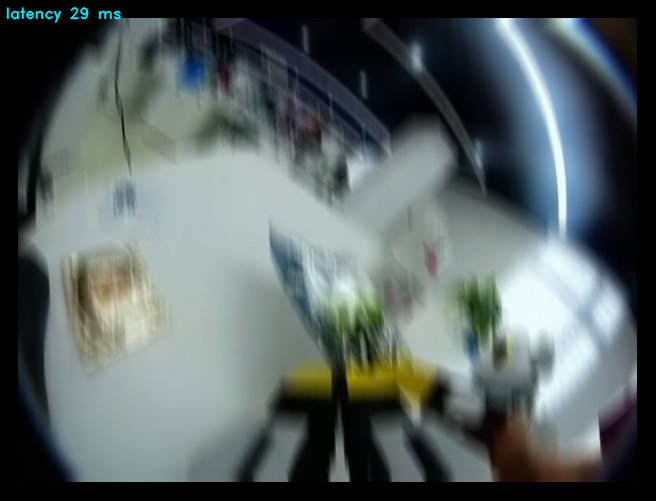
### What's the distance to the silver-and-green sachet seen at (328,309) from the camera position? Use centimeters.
15.8 cm

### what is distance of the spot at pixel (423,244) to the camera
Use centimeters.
28.2 cm

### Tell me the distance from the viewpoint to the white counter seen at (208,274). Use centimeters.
14.0 cm

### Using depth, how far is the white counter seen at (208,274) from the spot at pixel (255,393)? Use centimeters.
9.0 cm

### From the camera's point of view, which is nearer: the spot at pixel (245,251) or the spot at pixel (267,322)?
The spot at pixel (267,322)

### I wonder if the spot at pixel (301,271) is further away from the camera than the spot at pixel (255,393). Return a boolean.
True

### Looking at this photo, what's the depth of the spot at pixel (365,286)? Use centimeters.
19.5 cm

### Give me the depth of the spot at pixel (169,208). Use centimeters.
15.3 cm

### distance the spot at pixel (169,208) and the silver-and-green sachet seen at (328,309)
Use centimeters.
16.9 cm

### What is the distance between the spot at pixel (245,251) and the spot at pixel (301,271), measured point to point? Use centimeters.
7.1 cm

